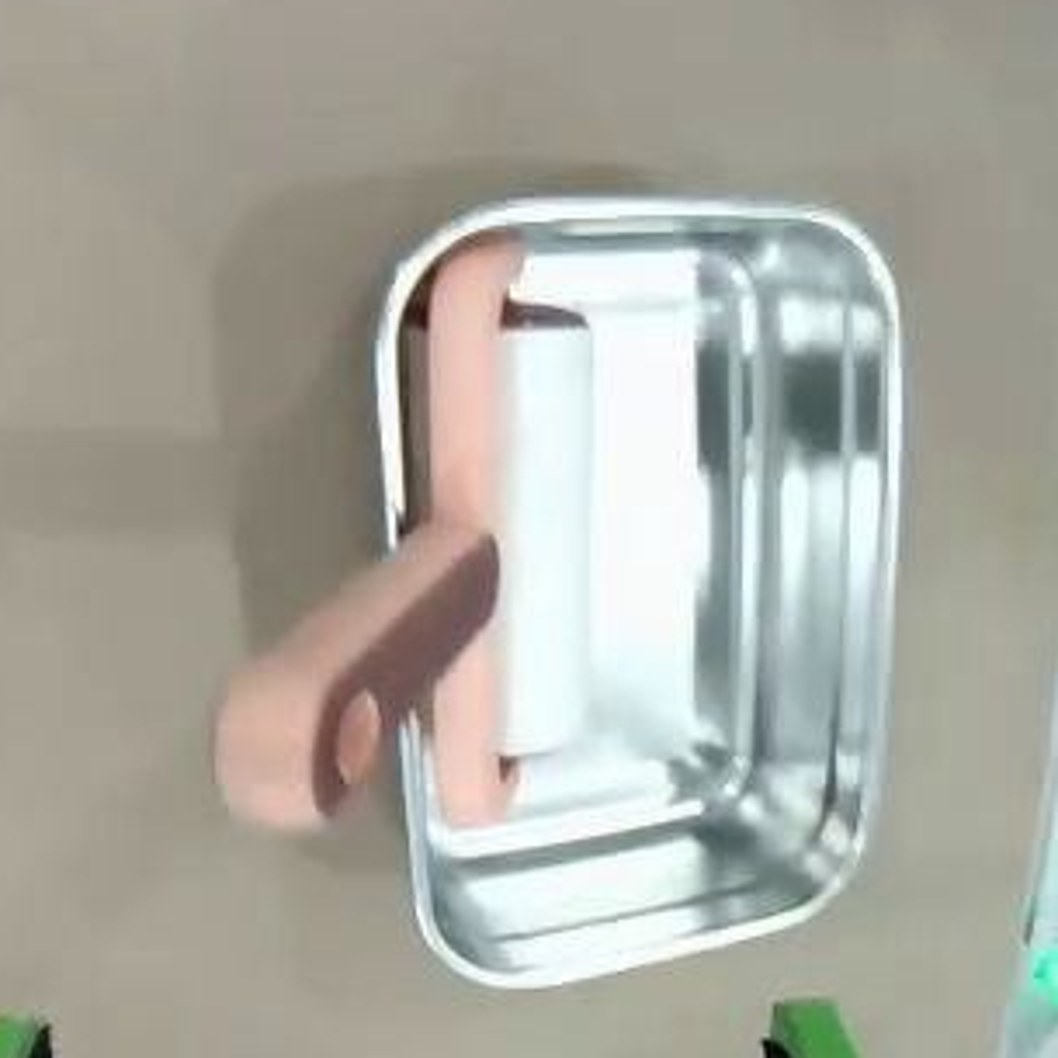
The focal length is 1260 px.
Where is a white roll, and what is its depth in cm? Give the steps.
Position in the image: (546, 359)
Edges: (540, 751), (547, 328)
Size in pixels = √((547 - 540)² + (751 - 328)²) = 423 px
Actual size ≈ 9.9 cm
Depth = focal length × actual size / size in pixels = 1260 × 9.9 / 423 = 29.5 cm
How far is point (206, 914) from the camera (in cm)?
34.4
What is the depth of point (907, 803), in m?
0.392
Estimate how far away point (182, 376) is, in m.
0.296
